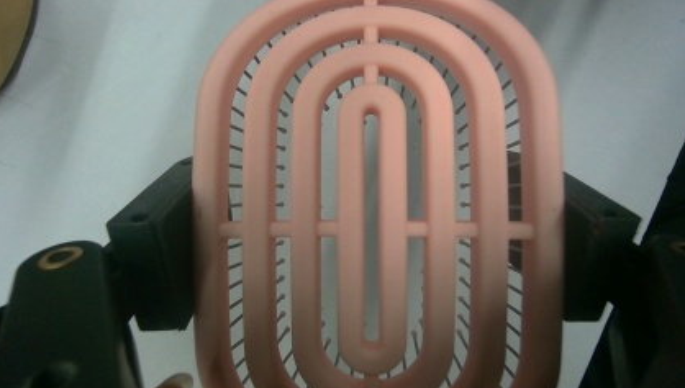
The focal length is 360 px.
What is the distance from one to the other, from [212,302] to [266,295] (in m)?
0.013

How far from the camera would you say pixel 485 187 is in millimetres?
69

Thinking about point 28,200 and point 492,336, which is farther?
point 28,200

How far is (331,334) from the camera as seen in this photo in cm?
17.1

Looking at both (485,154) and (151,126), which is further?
(151,126)

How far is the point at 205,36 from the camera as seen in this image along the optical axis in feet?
0.509

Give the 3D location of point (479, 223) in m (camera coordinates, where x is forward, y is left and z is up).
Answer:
(0.069, -0.026, -0.006)

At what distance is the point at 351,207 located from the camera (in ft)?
0.232

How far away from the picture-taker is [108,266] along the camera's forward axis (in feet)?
0.218

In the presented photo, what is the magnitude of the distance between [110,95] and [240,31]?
4.64 inches

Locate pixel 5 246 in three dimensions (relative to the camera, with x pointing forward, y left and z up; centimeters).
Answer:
(16.7, 16.0, -2.5)

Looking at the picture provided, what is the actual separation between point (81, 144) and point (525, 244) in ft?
0.604

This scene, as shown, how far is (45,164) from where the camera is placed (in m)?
0.163

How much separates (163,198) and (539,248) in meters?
0.076

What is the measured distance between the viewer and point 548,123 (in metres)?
0.070

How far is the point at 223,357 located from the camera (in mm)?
75

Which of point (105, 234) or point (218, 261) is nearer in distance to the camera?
point (218, 261)

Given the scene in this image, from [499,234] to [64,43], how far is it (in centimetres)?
19.6

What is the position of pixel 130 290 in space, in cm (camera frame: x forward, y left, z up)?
(6.9, 4.2, -1.9)

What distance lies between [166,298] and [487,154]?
0.069m

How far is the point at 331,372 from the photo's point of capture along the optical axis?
0.234ft
